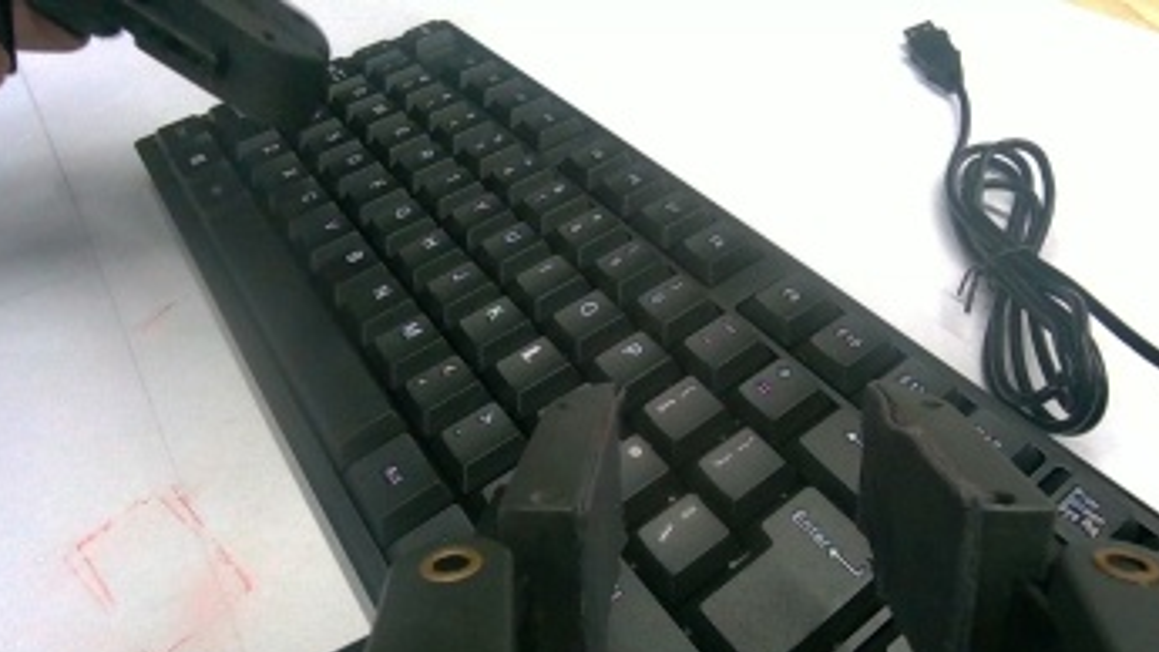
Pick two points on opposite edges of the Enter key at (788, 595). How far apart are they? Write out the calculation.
Physical size ≈ 2.0 cm
Edges: (757, 559), (832, 645)
Size in pixels = sqrt((832 - 757)^2 + (645 - 559)^2) = 114 px
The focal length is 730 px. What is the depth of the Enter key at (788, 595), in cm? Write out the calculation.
Depth = focal length * physical size / size in pixels = 730 * 2.0 / 114 = 12.8 cm
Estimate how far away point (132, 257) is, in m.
0.239
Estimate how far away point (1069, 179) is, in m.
0.243
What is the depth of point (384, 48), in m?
0.282
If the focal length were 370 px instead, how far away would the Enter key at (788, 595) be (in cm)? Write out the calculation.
Depth = focal length * physical size / size in pixels = 370 * 2.0 / 114 = 6.5 cm
